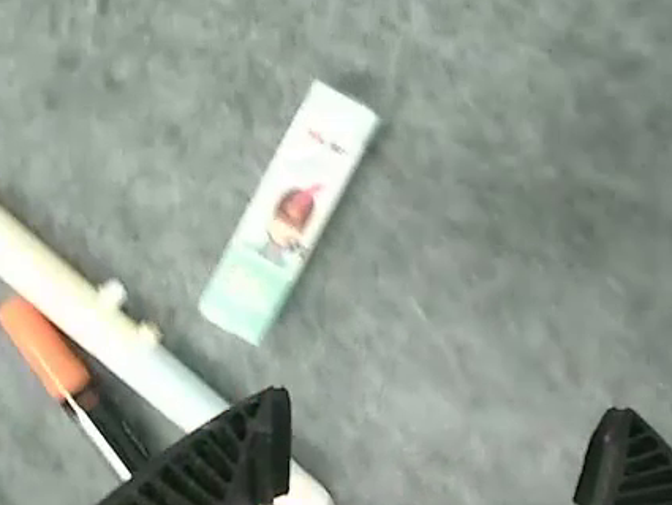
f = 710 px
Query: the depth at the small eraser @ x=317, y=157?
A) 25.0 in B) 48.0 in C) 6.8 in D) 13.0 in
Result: C
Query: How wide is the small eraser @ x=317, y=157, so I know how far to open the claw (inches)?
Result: 0.7 in
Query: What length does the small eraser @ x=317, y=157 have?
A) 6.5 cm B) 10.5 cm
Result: A
